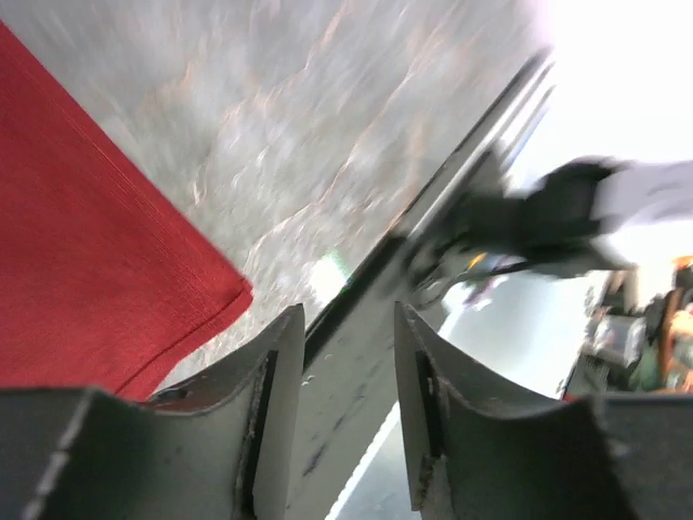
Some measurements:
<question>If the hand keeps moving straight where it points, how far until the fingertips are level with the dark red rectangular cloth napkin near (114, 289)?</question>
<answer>~1.4 inches</answer>
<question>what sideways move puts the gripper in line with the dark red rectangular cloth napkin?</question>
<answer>Left: 4.3 inches</answer>
